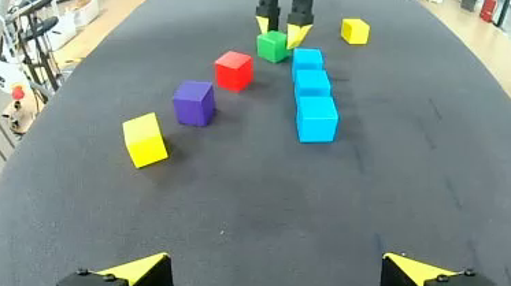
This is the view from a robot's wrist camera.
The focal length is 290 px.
Prompt: Jaw opening for the red cube located at (233, 67)? In inches, please. Format: JSON
Response: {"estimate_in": 1.6}

Prompt: The blue cube located at (315, 111) less wide than 2 inches? Format: JSON
Response: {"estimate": true}

Prompt: Along the viewing direction, how far away is the purple cube located at (193, 97)? In inches, please. Format: JSON
Response: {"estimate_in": 9.6}

Prompt: From the camera's point of view, which is nearer: the red cube located at (233, 67) or the blue cube located at (315, 111)? Format: JSON
Response: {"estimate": "blue cube"}

Prompt: What is the distance between the camera and the yellow cube located at (143, 136)? In inches, please. Format: JSON
Response: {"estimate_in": 8.3}

